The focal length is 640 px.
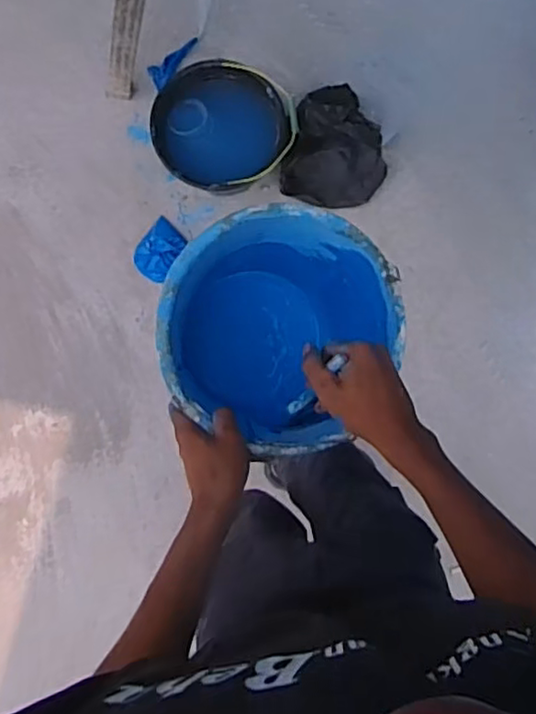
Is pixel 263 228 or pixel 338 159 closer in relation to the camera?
pixel 263 228

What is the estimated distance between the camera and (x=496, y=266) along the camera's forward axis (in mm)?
1518

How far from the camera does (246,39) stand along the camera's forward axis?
5.031 feet

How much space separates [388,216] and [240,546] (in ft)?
3.089

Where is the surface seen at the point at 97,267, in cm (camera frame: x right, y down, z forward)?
(-39.8, -21.1, 151.4)

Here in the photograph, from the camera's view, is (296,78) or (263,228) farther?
(296,78)

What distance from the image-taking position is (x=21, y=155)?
1498 mm

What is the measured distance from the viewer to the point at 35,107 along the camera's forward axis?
1493mm

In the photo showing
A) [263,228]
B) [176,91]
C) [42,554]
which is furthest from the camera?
[42,554]

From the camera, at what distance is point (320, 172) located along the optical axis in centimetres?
144.3

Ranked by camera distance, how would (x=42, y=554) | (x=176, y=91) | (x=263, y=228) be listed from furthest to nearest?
(x=42, y=554) → (x=176, y=91) → (x=263, y=228)

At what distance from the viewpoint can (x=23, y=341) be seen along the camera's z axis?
1517 mm

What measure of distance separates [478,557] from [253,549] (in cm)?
35.1

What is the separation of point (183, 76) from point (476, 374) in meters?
0.935

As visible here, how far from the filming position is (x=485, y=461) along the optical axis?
4.906ft

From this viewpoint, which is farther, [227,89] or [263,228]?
[227,89]

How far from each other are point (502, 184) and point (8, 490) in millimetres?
1369

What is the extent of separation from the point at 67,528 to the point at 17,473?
0.570 ft

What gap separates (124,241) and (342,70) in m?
0.667

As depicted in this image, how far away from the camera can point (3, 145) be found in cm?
150.0

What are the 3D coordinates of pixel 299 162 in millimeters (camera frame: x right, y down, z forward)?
(71, -438, 1439)

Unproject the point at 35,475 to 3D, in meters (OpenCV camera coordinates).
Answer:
(-0.535, 0.272, 1.507)

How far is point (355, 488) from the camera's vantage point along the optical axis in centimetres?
89.2
